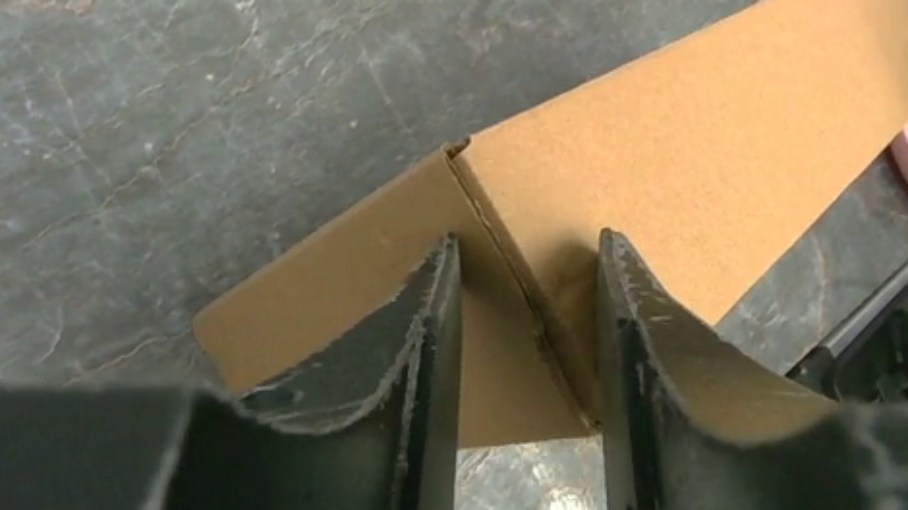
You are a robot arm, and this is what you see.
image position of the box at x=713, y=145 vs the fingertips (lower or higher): higher
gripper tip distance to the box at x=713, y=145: 6 centimetres
